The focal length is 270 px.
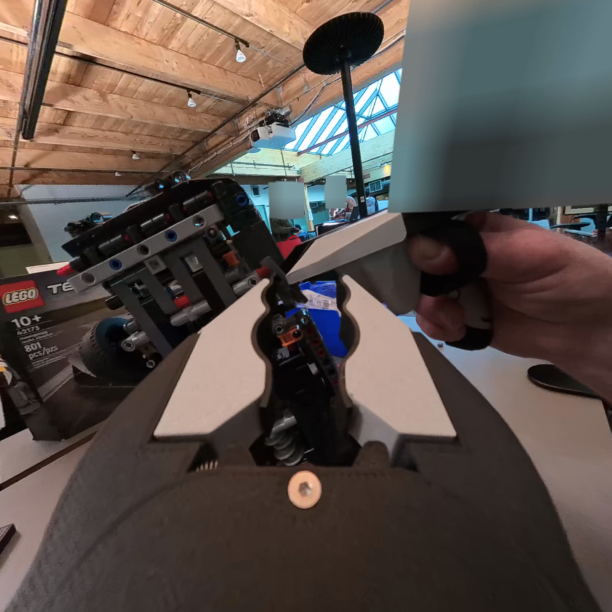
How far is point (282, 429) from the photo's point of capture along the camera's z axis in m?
0.17

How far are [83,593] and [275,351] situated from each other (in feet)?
0.40

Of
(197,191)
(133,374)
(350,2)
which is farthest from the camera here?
(350,2)

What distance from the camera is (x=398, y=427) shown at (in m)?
0.06

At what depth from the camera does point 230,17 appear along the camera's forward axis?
2.95 meters

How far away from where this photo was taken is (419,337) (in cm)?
9.1

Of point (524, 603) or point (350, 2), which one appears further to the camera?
point (350, 2)

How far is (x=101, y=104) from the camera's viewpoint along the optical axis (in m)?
3.72

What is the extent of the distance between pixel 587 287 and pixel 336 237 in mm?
129

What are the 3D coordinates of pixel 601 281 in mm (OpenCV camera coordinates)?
(148, -12, 133)

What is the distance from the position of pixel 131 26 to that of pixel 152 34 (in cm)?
21.6

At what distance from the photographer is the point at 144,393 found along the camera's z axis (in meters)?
0.07

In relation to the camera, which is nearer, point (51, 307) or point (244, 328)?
point (244, 328)

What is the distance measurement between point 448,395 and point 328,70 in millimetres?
1938

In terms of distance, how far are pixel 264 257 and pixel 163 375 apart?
0.295 feet

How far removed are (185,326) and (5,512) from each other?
0.39 metres

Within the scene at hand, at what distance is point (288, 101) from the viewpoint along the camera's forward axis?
4525 mm

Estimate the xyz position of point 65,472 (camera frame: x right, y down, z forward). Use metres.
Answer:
(-0.319, 0.221, 0.354)

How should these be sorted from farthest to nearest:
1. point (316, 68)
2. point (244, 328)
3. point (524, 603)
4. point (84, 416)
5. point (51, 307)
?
point (316, 68) > point (84, 416) > point (51, 307) > point (244, 328) > point (524, 603)

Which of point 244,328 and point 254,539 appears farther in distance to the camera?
point 244,328

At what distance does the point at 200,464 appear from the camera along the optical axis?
0.198 feet

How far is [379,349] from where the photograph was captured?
86mm

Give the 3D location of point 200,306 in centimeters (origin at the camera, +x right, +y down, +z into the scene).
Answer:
(-5.7, 0.1, 14.5)
